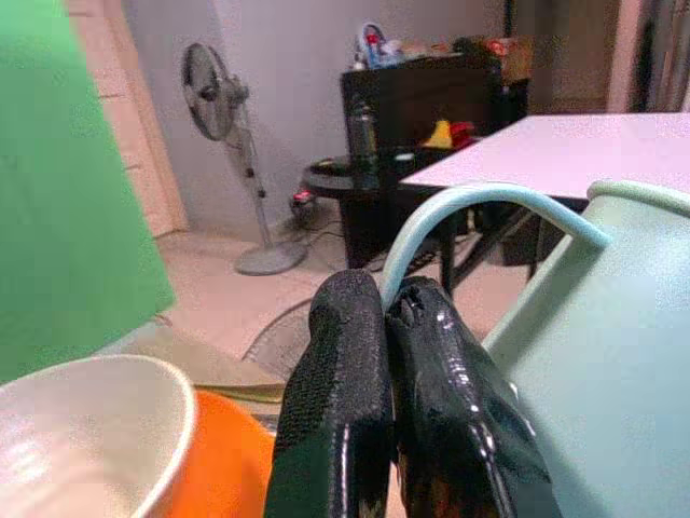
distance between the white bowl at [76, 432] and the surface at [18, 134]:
23.4 cm
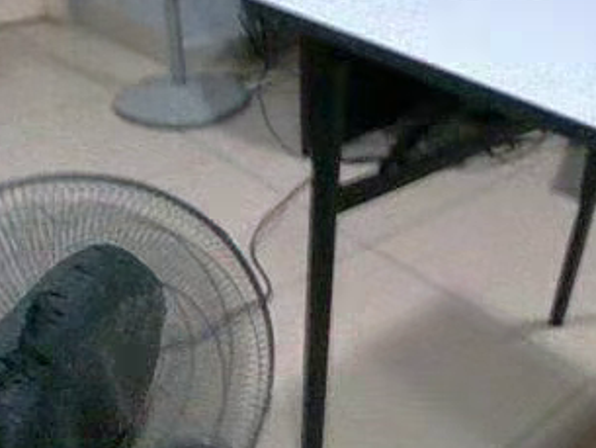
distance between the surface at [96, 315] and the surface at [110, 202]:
71.4 cm
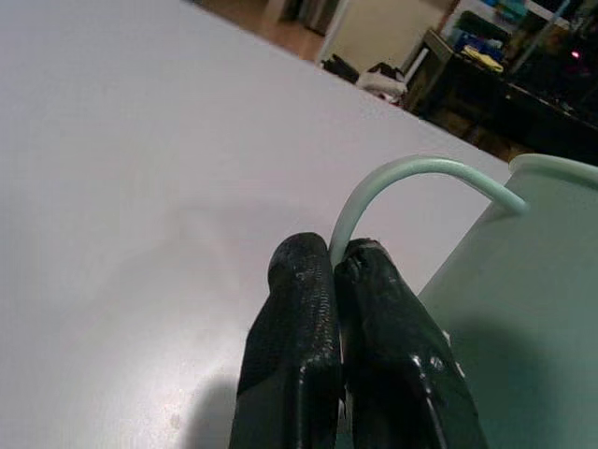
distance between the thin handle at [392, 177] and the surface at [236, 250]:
10.4 cm
